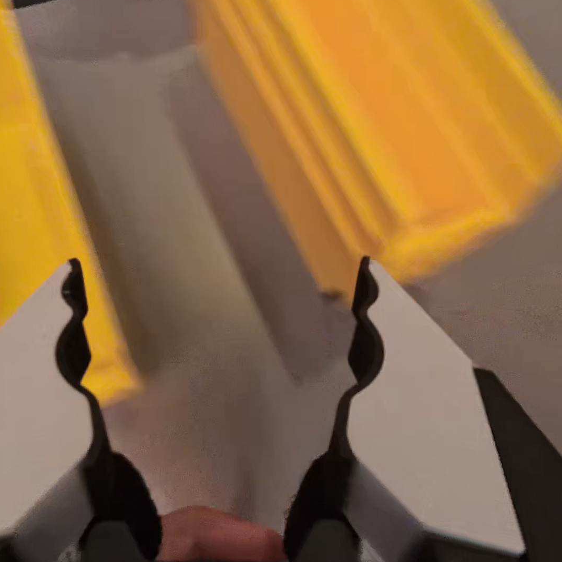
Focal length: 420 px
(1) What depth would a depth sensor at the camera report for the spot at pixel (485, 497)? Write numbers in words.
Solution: sixty-eight millimetres
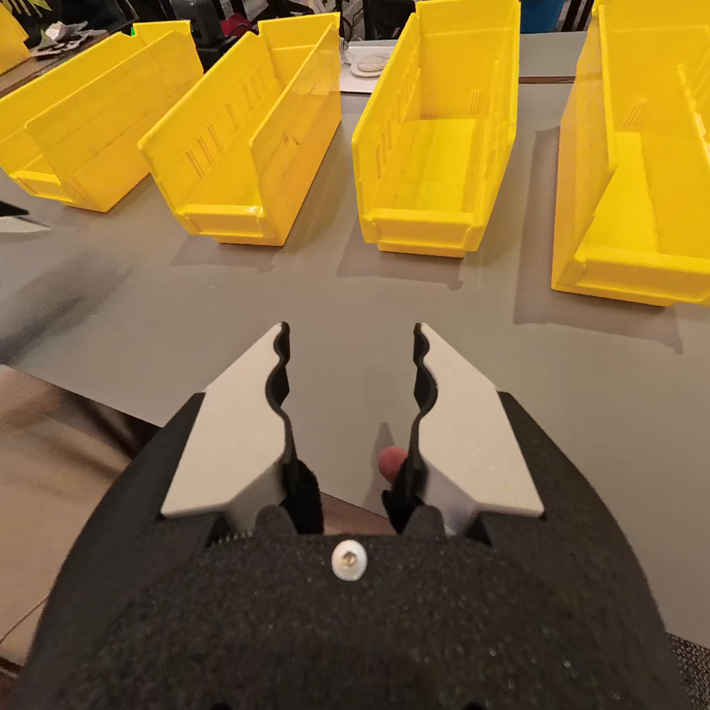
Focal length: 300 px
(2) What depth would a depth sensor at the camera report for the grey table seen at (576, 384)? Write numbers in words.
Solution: two hundred seven millimetres
